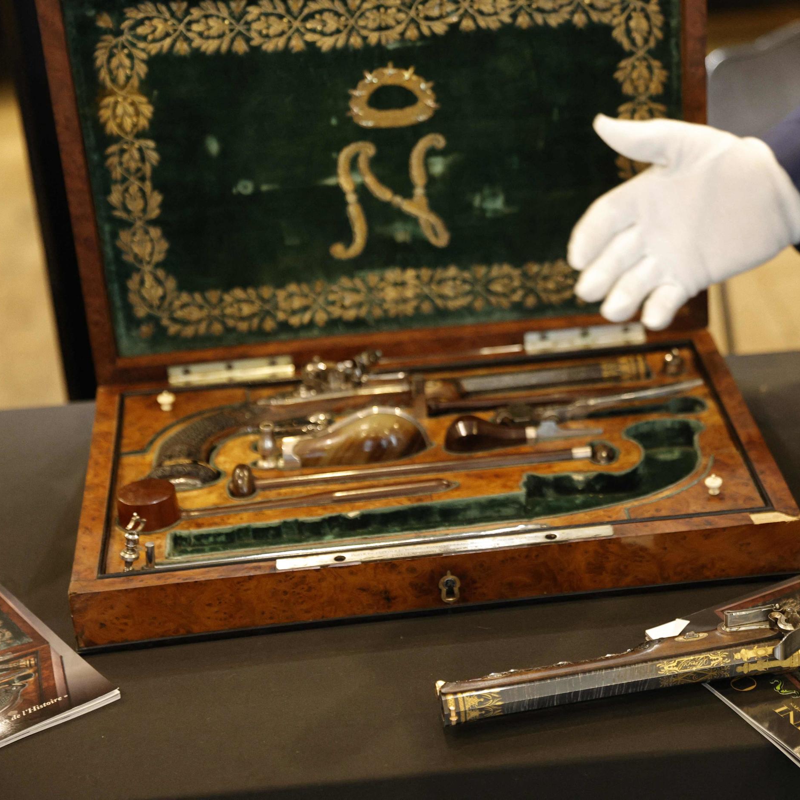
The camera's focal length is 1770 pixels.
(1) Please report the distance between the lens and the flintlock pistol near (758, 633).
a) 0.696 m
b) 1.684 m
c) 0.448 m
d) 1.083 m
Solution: d
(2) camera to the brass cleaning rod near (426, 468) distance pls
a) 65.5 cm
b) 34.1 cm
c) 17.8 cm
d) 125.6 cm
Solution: d
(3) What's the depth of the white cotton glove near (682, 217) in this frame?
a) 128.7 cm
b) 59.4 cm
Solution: a
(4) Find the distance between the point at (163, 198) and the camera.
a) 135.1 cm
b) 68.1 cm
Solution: a
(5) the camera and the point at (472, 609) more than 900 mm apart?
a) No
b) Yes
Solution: b
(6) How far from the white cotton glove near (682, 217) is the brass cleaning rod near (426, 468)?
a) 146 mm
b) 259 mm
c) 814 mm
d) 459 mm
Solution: b
